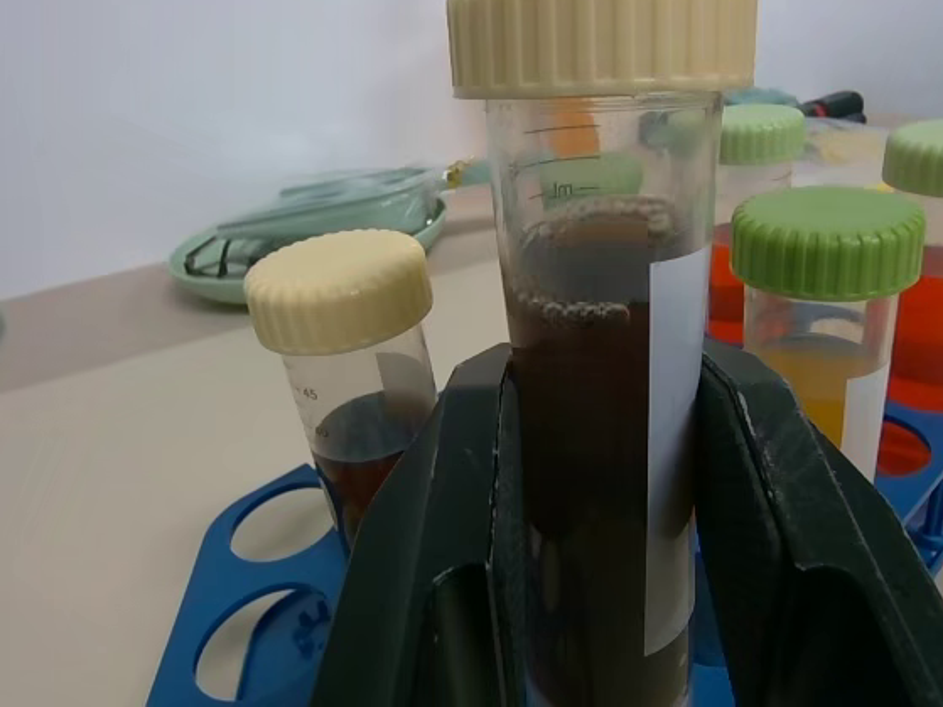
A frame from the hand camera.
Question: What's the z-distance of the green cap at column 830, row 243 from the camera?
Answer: 11.7 cm from the camera.

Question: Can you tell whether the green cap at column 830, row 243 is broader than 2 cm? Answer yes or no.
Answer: yes

